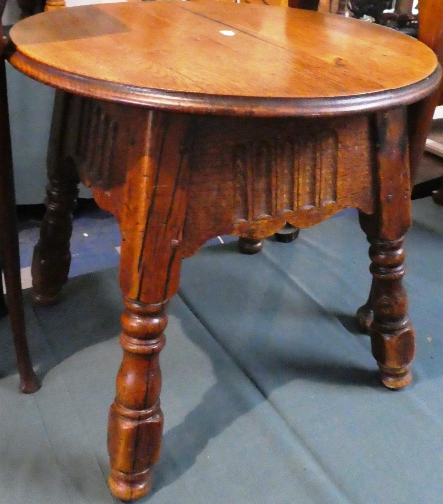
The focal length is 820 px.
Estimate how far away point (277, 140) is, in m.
1.035
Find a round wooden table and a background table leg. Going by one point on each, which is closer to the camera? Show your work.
Round wooden table: at (222, 160), depth ≈ 101.1 cm
Background table leg: at (55, 214), depth ≈ 137.3 cm
Comparison: 101.1 < 137.3
Answer: round wooden table
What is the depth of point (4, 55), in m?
1.027
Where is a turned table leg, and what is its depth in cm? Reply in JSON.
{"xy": [147, 289], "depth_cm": 101.6}
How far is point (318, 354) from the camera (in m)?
1.376
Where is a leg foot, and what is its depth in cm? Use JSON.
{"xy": [137, 401], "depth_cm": 106.0}
